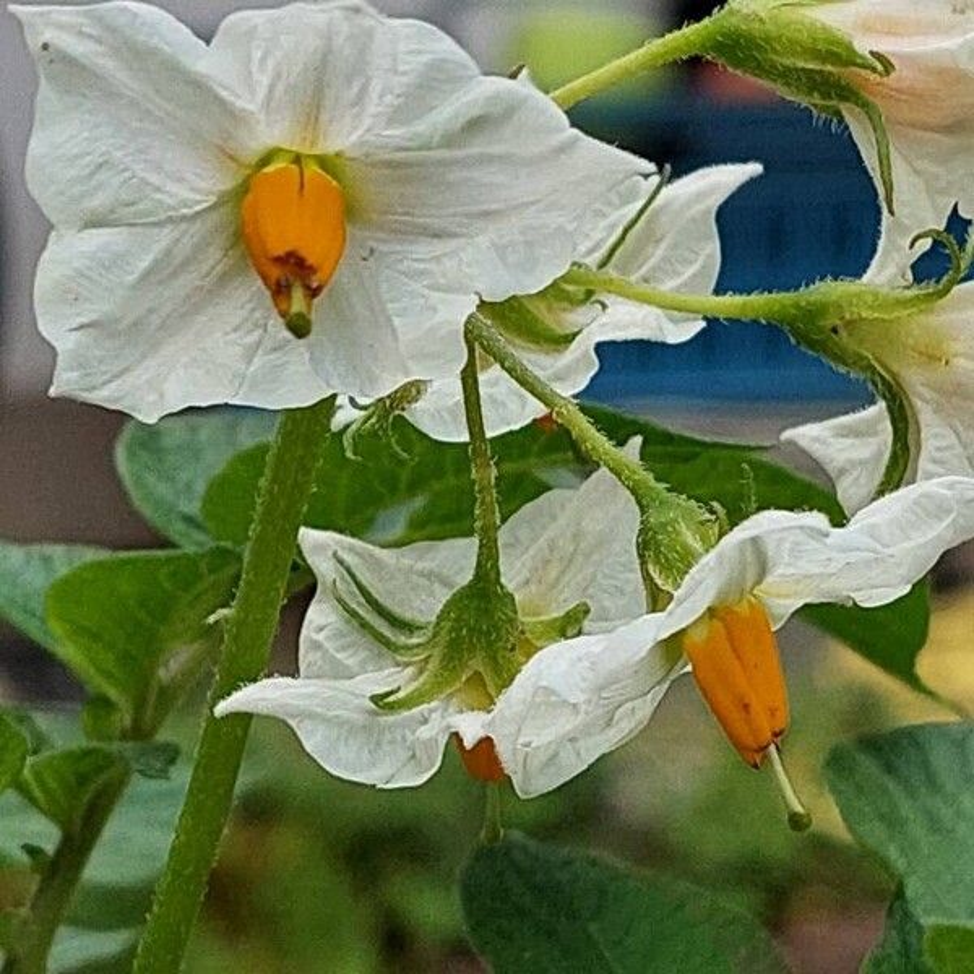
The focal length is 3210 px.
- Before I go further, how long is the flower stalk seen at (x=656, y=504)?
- ~1.7 cm.
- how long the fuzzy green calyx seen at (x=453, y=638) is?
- ~1.3 cm.
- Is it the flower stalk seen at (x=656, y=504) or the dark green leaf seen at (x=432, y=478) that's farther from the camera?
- The dark green leaf.
